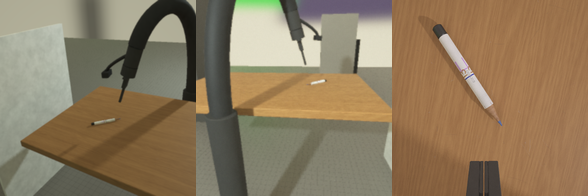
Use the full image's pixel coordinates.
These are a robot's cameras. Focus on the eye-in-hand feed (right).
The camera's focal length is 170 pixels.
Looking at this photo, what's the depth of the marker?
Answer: Depth: 19.8 cm.
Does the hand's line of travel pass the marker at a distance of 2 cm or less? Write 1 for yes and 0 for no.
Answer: 0
